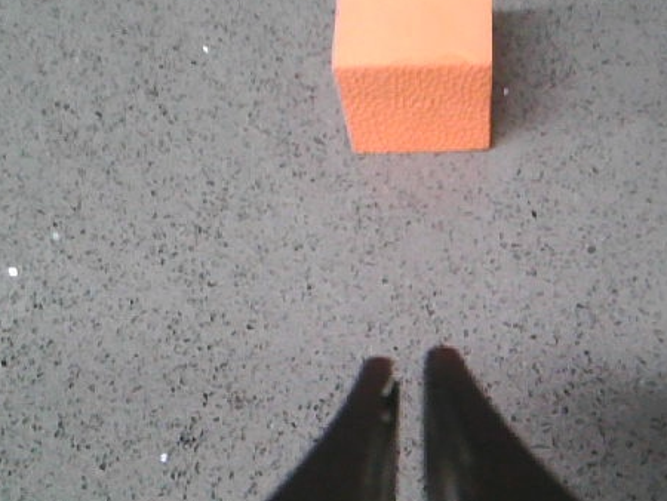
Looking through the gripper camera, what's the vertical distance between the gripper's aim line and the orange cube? up: 4.6 centimeters
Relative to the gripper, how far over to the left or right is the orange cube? left: 0.2 centimeters
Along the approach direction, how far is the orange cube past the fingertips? 19.2 centimeters
